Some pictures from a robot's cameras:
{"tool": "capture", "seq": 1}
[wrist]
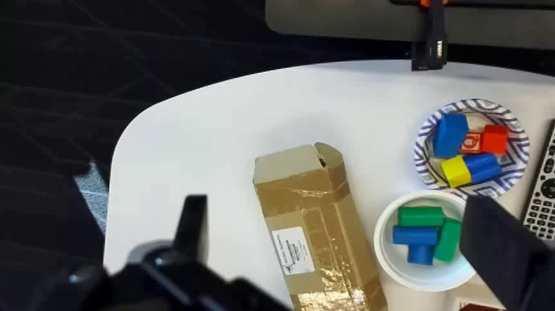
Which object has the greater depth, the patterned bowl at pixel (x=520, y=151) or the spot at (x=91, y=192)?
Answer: the spot at (x=91, y=192)
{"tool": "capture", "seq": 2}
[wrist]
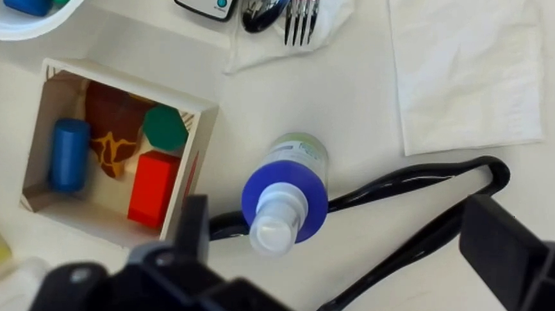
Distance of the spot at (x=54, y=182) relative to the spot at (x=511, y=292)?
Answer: 378 mm
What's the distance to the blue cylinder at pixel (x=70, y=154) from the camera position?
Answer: 397 mm
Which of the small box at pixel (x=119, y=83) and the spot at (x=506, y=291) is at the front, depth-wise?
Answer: the spot at (x=506, y=291)
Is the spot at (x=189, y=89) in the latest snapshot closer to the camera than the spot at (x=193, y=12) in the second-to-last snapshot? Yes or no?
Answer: yes
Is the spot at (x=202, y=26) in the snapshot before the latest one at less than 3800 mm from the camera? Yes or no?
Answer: yes
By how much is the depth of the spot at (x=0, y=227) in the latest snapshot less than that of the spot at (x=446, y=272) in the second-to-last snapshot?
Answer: 270 mm
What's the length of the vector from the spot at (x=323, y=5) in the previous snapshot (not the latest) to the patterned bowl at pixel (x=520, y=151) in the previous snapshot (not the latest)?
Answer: 351 mm
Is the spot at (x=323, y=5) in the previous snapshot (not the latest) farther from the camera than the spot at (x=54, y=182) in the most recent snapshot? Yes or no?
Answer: yes
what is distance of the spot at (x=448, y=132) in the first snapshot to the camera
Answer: 687 mm
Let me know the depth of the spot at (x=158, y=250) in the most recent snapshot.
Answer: 114 mm
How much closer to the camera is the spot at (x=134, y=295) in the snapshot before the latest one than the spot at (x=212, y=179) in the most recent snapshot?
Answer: 315 mm
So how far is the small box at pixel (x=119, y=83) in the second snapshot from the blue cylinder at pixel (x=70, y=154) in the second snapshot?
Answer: 90 mm
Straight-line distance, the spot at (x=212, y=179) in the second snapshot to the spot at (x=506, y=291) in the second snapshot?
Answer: 314 mm
